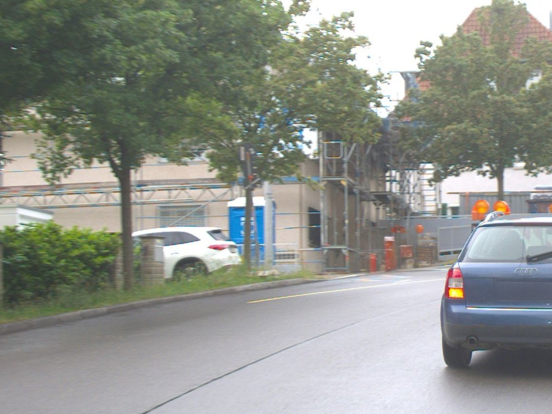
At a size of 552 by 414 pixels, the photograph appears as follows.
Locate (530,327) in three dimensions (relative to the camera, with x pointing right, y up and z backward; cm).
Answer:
(214, -100, -1384)

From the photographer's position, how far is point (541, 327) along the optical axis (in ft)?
45.2

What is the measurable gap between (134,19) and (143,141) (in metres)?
5.11

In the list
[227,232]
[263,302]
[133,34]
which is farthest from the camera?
[227,232]

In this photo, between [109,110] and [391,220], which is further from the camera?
[391,220]

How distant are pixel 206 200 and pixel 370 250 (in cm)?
534

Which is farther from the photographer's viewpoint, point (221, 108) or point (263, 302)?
point (221, 108)

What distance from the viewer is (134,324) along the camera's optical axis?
22732mm

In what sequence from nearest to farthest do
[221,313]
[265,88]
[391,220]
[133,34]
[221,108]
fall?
[133,34] < [221,313] < [221,108] < [265,88] < [391,220]

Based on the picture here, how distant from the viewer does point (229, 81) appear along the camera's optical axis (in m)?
29.5

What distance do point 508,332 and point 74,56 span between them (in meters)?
9.05

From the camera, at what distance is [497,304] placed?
45.8 ft

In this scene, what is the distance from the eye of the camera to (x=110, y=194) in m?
51.4

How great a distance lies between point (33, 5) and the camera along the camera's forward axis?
22074mm

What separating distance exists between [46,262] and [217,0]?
7.54m

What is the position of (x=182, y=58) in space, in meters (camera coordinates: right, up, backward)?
(-1.49, 2.37, -26.49)

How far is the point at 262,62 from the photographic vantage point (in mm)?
28640

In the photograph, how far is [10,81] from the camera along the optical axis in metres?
20.7

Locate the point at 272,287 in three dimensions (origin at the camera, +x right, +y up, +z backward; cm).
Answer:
(-8, -153, -3180)

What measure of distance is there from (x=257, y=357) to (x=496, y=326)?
12.2ft

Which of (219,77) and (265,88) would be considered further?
(265,88)

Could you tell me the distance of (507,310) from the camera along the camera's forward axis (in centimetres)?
1393

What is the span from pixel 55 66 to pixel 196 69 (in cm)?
650
